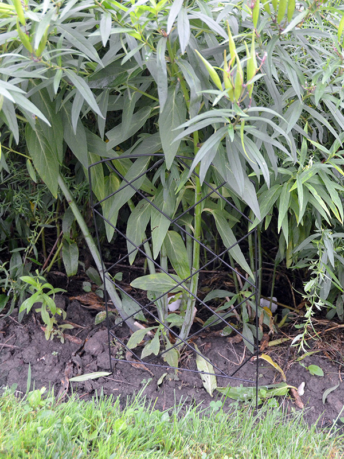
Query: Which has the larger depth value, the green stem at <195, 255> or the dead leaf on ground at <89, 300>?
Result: the dead leaf on ground
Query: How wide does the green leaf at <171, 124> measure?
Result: 37 millimetres
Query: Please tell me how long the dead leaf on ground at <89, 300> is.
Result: 79 millimetres
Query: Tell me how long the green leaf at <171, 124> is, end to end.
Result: 123 millimetres
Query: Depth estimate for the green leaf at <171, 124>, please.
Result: 962 millimetres
